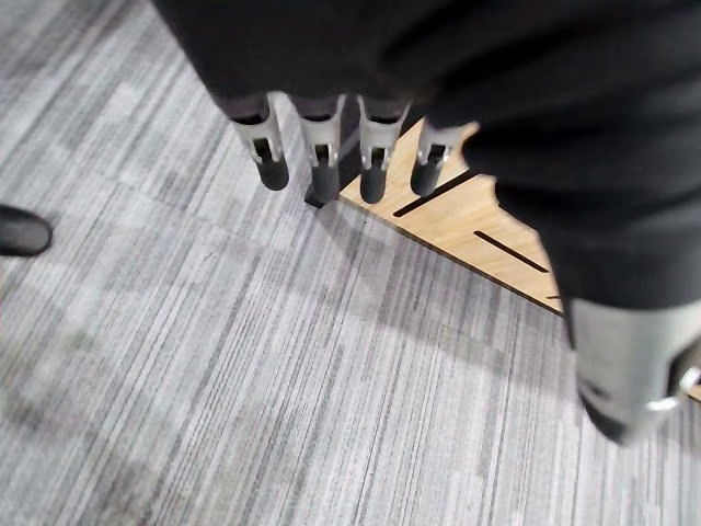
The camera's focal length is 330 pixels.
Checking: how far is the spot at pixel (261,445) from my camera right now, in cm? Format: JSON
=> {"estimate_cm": 63.6}
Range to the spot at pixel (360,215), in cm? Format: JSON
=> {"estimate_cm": 82.2}
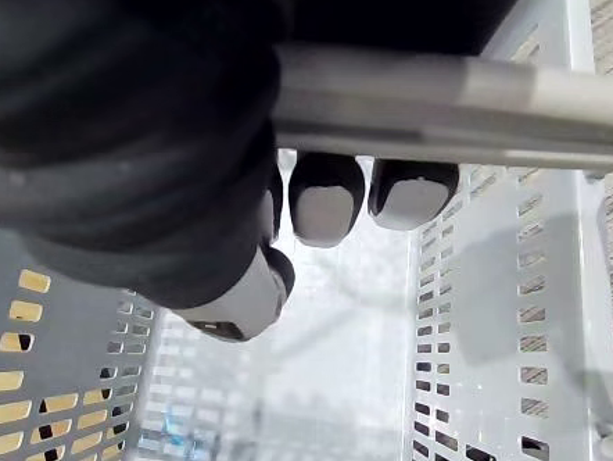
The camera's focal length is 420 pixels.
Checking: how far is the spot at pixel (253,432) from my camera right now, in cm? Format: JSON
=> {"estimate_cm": 33.0}
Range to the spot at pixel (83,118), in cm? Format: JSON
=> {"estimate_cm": 4.2}
